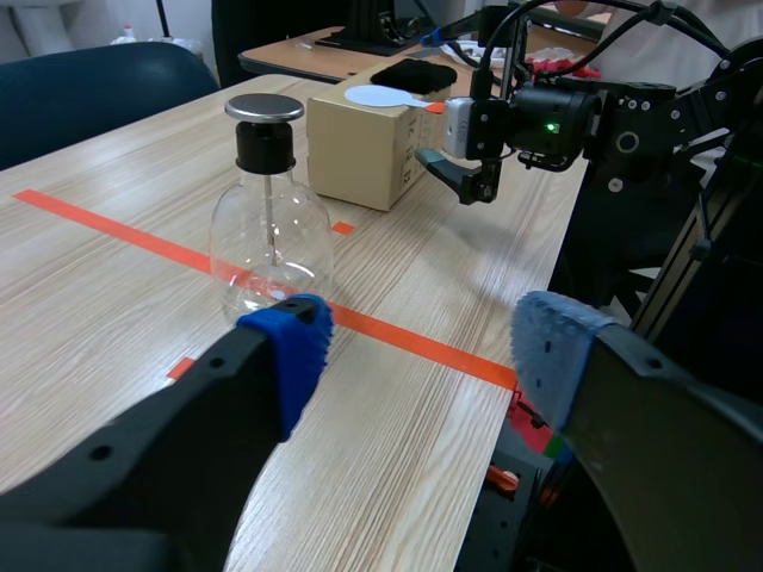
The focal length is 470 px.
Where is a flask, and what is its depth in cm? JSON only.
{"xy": [271, 241], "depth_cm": 32.8}
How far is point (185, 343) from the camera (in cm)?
34.2
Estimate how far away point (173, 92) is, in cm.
72.0
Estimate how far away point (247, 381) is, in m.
0.10
